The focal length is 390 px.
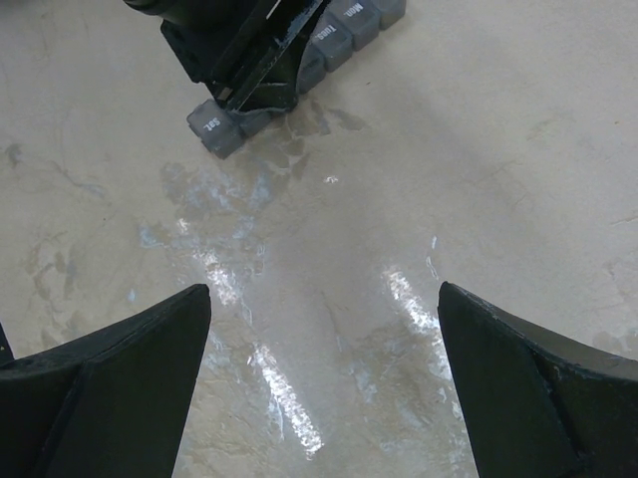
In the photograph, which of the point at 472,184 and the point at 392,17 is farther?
the point at 392,17

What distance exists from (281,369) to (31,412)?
229 millimetres

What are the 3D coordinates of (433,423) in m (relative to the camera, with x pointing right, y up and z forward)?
(0.070, -0.119, 0.259)

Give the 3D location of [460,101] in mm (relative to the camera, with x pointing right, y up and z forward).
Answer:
(103, 112, 302)

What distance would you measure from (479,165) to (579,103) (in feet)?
0.291

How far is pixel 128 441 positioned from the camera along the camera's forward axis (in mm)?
88

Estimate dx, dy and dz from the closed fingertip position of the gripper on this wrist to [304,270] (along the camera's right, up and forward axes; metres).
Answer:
(-0.015, -0.001, 0.142)

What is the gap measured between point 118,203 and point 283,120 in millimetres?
154

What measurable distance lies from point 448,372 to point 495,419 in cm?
17.4

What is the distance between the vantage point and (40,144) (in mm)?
349

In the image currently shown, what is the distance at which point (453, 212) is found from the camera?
286mm

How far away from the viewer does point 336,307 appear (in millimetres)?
283

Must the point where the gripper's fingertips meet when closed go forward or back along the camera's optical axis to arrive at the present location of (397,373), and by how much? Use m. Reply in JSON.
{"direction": "forward", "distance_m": 0.119}

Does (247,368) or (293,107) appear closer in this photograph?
(247,368)

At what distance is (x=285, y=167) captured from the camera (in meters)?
0.311

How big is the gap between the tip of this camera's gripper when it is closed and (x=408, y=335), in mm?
143

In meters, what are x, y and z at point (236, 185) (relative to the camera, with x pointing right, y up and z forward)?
(-0.072, 0.048, 0.314)

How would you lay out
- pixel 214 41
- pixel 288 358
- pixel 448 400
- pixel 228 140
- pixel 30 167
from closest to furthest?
pixel 214 41 < pixel 448 400 < pixel 288 358 < pixel 228 140 < pixel 30 167

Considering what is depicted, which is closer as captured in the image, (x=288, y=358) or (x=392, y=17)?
(x=288, y=358)

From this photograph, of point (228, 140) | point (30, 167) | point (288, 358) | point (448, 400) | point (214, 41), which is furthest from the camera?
point (30, 167)

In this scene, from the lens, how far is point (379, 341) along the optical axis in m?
0.274

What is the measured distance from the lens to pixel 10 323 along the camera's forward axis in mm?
317

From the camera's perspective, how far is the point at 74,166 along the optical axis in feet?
1.112

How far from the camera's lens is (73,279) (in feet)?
1.040

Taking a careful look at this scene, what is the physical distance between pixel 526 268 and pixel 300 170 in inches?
7.09

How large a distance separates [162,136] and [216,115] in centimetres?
6.6

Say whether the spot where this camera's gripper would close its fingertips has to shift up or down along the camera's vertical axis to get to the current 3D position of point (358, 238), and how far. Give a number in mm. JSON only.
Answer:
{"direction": "up", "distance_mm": 23}
